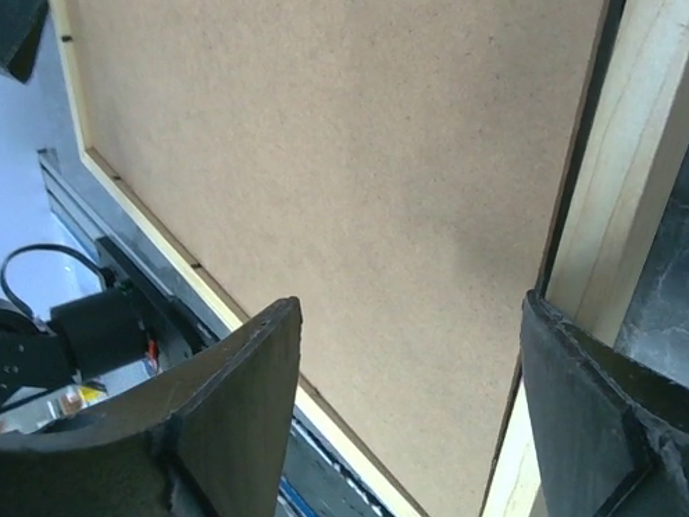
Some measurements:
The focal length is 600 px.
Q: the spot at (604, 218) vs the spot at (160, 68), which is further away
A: I'd go with the spot at (160, 68).
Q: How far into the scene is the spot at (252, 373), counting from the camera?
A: 105mm.
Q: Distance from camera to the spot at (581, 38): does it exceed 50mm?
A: Yes
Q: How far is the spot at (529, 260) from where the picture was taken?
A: Looks like 158mm.
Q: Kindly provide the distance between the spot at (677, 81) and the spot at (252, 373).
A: roughly 95mm
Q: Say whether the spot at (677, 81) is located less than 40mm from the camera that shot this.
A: No
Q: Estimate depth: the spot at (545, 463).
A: It's about 115mm away.
